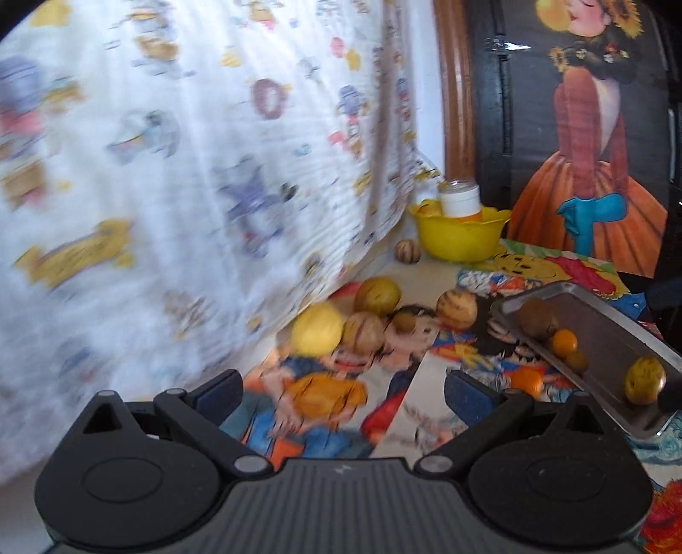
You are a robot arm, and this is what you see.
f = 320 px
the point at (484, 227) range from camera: 52.1 cm
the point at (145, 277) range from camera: 15.6 cm
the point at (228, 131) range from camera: 17.8 cm
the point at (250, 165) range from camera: 20.0 cm
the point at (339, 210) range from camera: 31.3 cm
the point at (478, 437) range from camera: 6.9 cm
